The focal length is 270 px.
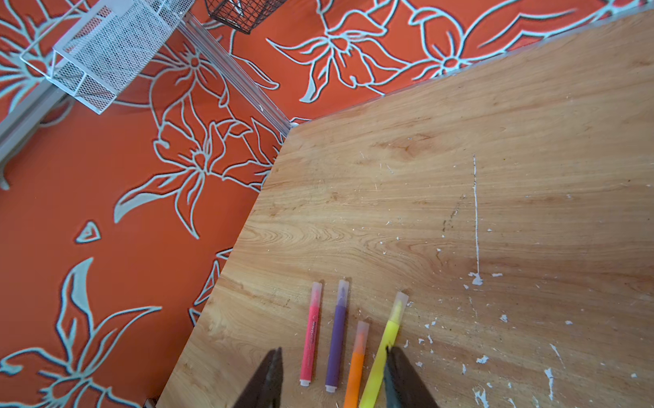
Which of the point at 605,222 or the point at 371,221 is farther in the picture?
the point at 371,221

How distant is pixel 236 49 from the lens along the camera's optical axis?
2.315 feet

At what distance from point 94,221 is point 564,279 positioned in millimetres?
739

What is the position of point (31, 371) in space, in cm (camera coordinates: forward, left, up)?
(46.9, 50.1, -26.7)

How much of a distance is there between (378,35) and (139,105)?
525mm

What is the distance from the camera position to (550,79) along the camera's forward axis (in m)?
0.372

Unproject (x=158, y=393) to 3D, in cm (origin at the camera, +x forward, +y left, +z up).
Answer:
(59.6, 36.8, -38.9)

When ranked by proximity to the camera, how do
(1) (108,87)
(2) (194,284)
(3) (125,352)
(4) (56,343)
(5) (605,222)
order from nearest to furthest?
(5) (605,222) < (1) (108,87) < (4) (56,343) < (3) (125,352) < (2) (194,284)

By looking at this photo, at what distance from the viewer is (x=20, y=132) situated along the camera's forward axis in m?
0.459

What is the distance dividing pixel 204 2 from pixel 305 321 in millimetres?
665

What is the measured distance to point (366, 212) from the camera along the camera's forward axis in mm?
463

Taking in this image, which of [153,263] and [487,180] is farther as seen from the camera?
[153,263]

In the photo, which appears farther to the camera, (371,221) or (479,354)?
(371,221)

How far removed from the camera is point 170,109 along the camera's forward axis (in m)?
0.646

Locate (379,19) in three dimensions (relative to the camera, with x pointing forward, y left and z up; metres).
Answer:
(0.512, -0.099, 0.324)

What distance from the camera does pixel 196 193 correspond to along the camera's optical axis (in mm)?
678

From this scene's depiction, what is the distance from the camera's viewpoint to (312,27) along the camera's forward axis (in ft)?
1.896

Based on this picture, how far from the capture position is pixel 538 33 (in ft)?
1.417

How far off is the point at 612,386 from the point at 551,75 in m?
0.360

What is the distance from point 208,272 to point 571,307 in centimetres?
69.2

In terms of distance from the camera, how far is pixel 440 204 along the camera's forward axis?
381mm

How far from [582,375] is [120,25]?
0.725m

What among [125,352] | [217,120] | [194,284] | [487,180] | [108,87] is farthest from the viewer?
[217,120]
